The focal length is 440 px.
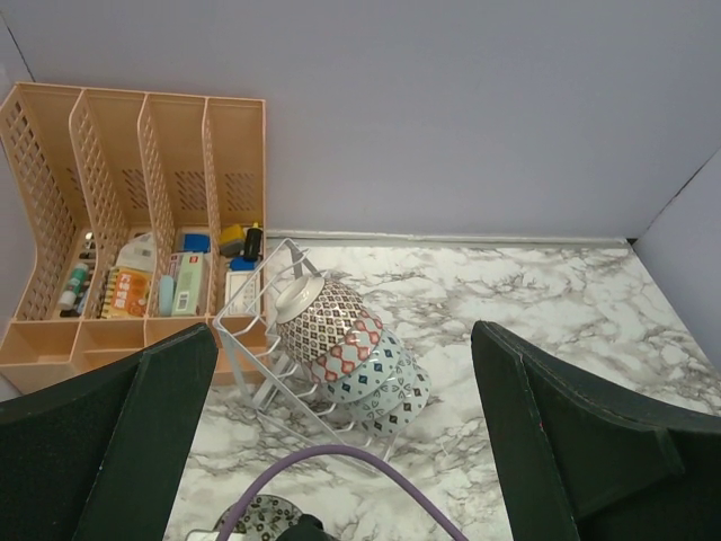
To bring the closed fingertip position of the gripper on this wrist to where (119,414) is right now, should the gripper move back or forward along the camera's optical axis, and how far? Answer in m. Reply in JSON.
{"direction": "back", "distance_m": 0.054}

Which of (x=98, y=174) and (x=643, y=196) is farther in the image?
(x=643, y=196)

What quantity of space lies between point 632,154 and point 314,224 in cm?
62.5

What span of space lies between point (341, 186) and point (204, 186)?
0.779 feet

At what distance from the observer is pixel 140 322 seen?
1.967ft

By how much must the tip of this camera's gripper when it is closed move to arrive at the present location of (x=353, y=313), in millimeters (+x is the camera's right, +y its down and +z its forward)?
(-6, 24, 350)

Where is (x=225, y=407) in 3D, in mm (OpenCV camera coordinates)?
(-198, 186, 627)

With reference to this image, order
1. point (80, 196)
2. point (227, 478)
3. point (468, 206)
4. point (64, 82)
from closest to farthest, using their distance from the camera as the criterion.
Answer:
1. point (227, 478)
2. point (64, 82)
3. point (80, 196)
4. point (468, 206)

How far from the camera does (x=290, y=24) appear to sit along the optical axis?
58.3cm

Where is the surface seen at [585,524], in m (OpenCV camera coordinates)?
(0.037, 0.041, 0.073)

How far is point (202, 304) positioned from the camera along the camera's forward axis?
2.147ft

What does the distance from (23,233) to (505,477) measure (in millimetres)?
725

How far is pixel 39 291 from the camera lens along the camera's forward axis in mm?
636

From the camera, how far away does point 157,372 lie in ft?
0.364

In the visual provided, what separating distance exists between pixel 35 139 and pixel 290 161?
0.367 m

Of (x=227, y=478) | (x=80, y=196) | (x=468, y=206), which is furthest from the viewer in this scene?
(x=468, y=206)

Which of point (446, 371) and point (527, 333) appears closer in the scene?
point (446, 371)

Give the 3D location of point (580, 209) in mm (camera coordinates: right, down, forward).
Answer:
(460, -144, 935)

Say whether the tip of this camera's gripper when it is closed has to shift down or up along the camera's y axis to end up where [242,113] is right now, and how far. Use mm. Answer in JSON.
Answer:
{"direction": "up", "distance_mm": 262}

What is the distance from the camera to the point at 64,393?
88 millimetres

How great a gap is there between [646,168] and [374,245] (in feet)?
1.849

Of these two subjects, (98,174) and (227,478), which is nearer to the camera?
(227,478)

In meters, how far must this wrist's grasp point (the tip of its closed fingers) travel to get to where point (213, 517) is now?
0.510

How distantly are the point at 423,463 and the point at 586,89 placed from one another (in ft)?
2.110

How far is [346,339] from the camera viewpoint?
1.636ft

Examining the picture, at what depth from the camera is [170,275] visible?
2.262 ft

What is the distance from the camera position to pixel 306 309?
48.5cm
